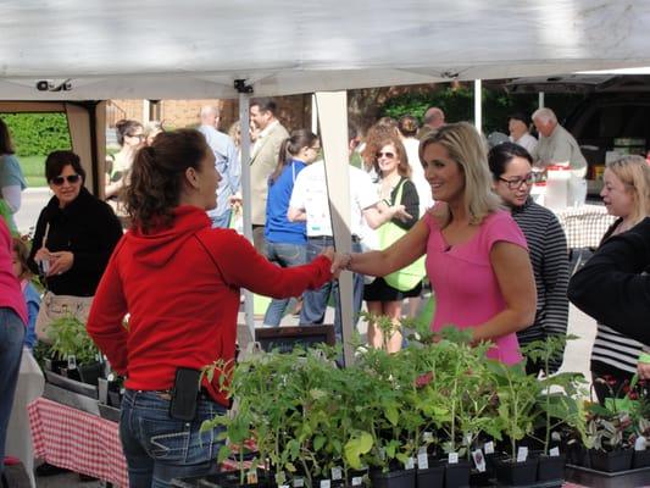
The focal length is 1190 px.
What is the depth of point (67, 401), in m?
5.12
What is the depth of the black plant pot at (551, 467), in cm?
314.3
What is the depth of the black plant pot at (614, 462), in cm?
321.9
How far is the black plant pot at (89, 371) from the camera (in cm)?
525.0
